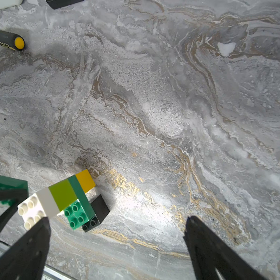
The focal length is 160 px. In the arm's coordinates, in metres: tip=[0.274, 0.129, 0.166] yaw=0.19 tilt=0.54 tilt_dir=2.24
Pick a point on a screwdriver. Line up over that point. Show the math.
Screwdriver: pixel (5, 38)
Going straight down, the gripper lands at: (148, 172)
Offset right in the picture: about -0.262 m
Offset up in the picture: about 0.221 m
Picture right, in the arm's axes = (cos(yaw), sin(yaw)) = (cos(0.19), sin(0.19)) = (0.982, 0.189)
Picture up, in the arm's axes = (-sin(yaw), cos(yaw)) = (-0.189, 0.982)
Move = offset right * picture right + offset up * picture up = -0.262 * (0.982, 0.189) + 0.221 * (-0.189, 0.982) = (-0.299, 0.168) m
Target = tip + move = (0.274, 0.129) + (-0.299, 0.168) = (-0.025, 0.297) m
Distance to move = sqrt((-0.299)^2 + 0.168^2) = 0.343 m
Lined up to begin with (within 0.02 m)? 0.343 >= 0.02, so no
